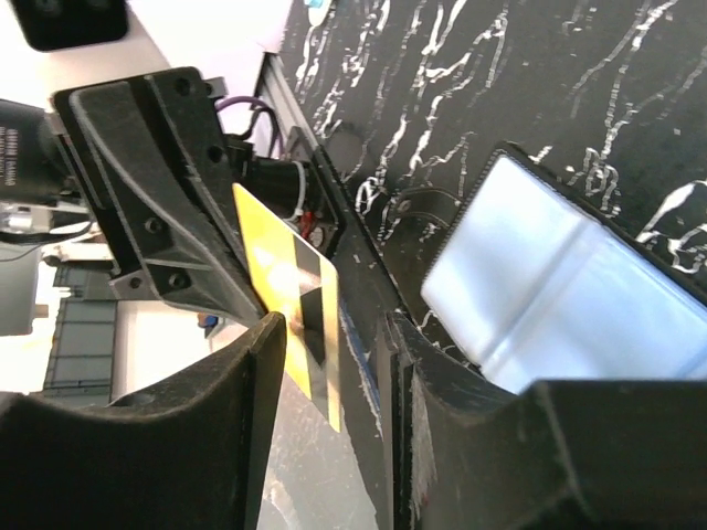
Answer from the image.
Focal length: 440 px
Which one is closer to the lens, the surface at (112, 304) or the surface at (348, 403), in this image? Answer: surface at (348, 403)
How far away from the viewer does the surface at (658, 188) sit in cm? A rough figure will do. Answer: 17
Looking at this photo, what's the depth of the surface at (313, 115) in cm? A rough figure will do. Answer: 49
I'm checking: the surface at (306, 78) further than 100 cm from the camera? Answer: No.
